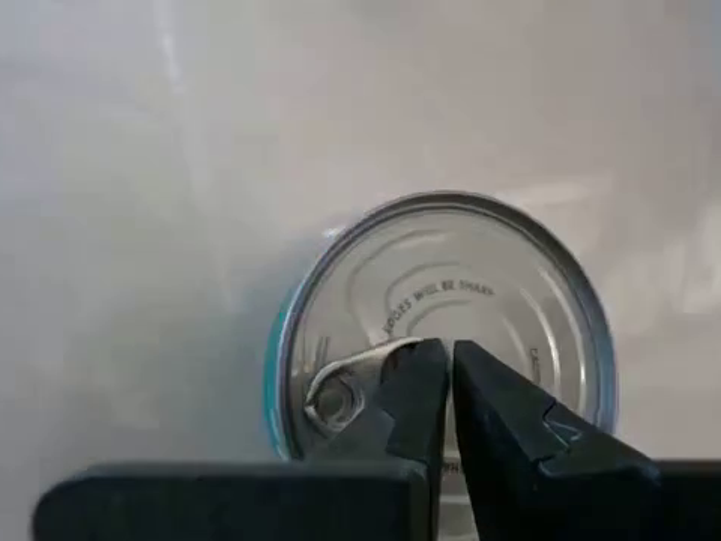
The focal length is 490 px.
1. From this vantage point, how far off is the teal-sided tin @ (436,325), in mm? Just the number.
112
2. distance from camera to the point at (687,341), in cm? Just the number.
16.7
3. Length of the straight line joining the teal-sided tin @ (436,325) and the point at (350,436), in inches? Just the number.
2.1
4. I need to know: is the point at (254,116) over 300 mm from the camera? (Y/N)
N
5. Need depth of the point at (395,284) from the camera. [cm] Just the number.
11.3
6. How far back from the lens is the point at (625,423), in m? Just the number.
0.154
